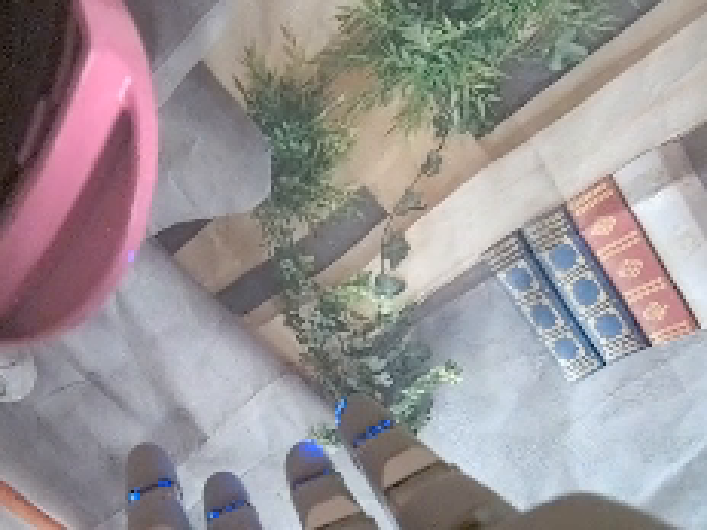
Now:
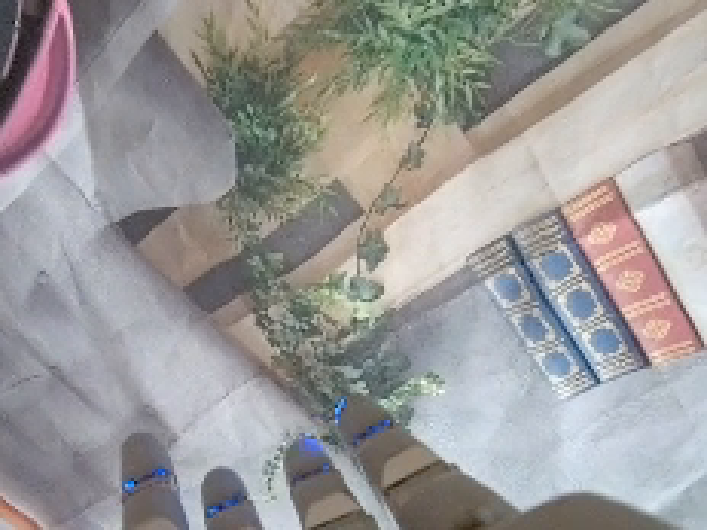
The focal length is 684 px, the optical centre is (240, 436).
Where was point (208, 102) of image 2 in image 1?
[247, 120]
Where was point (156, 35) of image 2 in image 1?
[201, 63]
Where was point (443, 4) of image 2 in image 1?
[458, 28]
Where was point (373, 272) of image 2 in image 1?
[396, 269]
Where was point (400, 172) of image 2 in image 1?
[420, 177]
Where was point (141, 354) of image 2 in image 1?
[175, 358]
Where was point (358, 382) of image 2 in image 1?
[382, 373]
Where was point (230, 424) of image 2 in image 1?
[257, 422]
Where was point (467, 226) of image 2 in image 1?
[481, 224]
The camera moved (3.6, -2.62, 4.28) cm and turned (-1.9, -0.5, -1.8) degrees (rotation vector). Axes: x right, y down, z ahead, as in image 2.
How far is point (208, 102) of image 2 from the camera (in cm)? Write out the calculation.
Same point in image 1: (247, 120)
Lens distortion: small, but non-square pixels can throw off triangulation
Depth by eye ≈ 43.0 cm
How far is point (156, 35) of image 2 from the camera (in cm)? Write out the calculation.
Same point in image 1: (201, 63)
Lens distortion: small, but non-square pixels can throw off triangulation
Depth by eye ≈ 41.3 cm
